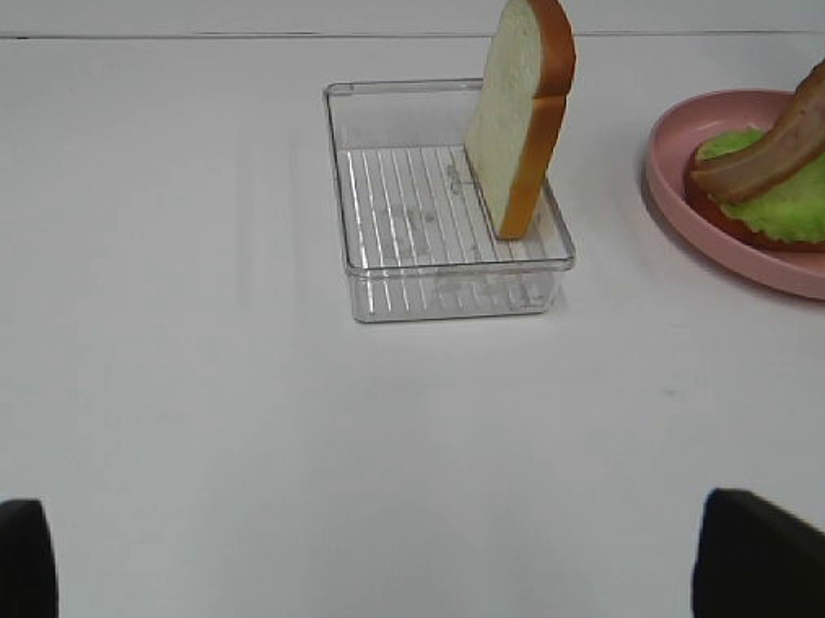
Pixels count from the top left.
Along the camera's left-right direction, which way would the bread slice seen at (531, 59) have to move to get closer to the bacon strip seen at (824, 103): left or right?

right

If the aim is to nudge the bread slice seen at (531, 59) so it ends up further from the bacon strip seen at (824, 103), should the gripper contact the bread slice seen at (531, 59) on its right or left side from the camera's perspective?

right

